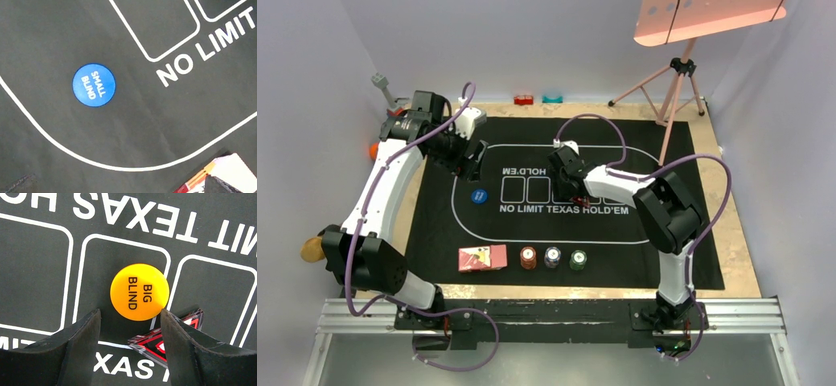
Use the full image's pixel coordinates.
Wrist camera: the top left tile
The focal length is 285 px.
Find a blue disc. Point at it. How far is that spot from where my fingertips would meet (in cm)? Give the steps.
Where the fingertips would meet: pixel (120, 180), depth ≈ 14.8 cm
Blue disc: pixel (93, 84), depth ≈ 32.6 cm
Ahead = object depth - fingertip depth = 32.6 - 14.8 = 17.8 cm
Right of the fingertips ≈ -4.1 cm
Down from the fingertips ≈ -8.1 cm
Distance = √(ahead² + right² + down²) = √(17.8² + (-4.1)² + (-8.1)²) = 20.0 cm
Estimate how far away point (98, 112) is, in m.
0.339
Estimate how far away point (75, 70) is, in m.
0.323
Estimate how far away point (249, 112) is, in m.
0.355
